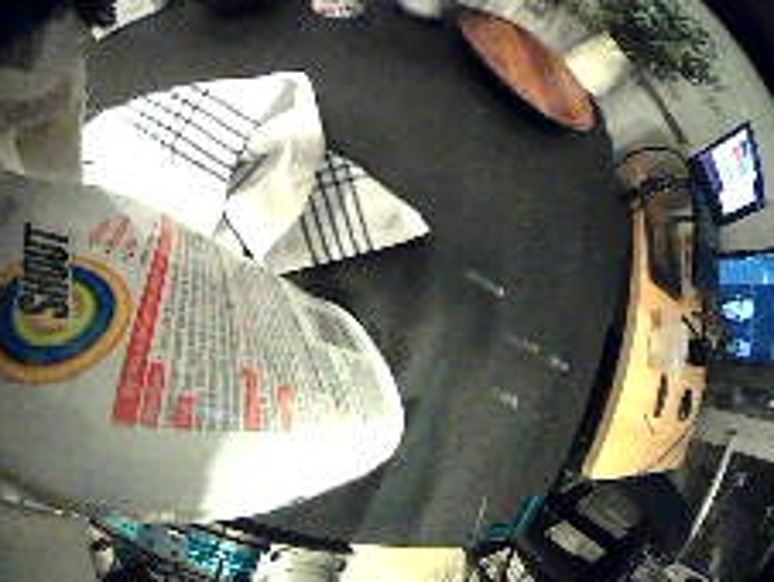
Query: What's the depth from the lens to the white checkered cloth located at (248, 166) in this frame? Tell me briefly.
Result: That's 6.0 inches.
